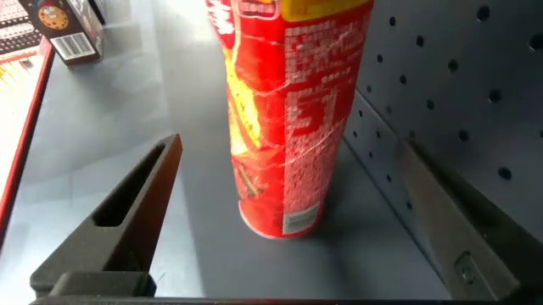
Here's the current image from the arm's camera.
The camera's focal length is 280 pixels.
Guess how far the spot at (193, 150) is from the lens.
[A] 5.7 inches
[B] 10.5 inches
[B] 10.5 inches
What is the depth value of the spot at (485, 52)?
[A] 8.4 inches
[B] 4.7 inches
[B] 4.7 inches
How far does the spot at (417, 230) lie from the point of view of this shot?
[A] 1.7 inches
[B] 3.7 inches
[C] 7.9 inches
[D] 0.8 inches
[C] 7.9 inches
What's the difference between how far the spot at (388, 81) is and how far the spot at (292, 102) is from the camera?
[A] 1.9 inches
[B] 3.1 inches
[B] 3.1 inches
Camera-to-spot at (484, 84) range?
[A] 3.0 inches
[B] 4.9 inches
[B] 4.9 inches
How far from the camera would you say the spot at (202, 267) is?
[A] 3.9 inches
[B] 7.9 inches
[B] 7.9 inches
